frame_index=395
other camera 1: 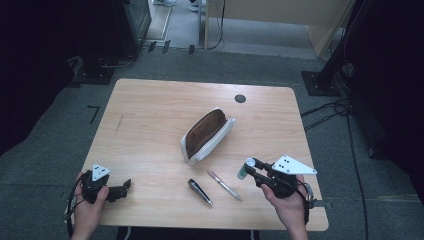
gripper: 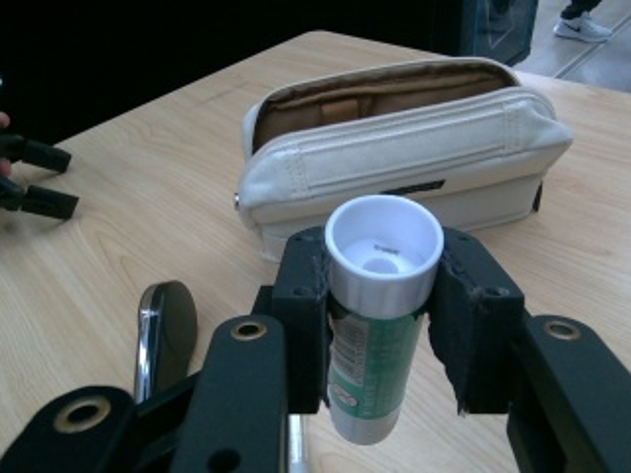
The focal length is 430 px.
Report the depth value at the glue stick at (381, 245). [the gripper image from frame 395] The glue stick at (381, 245) sits about 10.5 centimeters away.
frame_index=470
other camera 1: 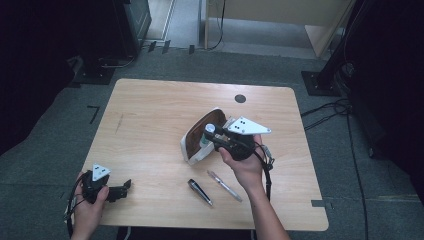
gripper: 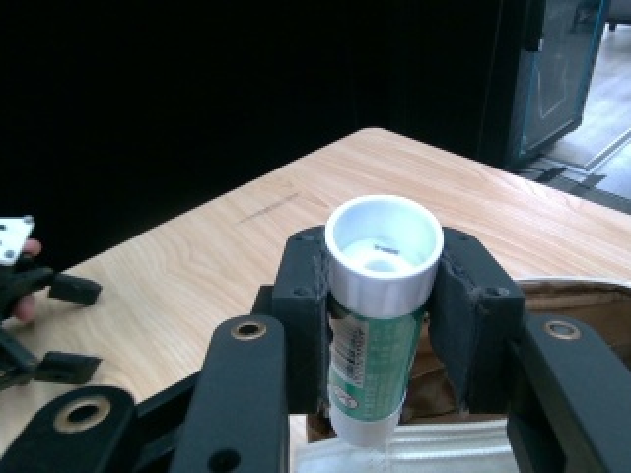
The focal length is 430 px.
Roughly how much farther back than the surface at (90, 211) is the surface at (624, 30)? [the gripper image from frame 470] 185.9 centimeters, approximately.
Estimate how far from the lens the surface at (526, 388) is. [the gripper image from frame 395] Maybe 6.9 centimeters.
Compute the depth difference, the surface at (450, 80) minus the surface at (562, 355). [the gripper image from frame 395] 23.2 centimeters more distance.
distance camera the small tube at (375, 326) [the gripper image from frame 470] Approximately 9.1 centimeters.
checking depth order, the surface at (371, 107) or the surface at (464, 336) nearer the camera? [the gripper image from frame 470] It's the surface at (464, 336).
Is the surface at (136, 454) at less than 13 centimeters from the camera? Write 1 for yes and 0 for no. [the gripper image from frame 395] 1
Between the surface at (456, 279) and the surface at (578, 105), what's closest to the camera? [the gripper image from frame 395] The surface at (456, 279) sits closer.
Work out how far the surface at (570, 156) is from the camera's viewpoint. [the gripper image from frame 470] I'd say 166.7 centimeters.
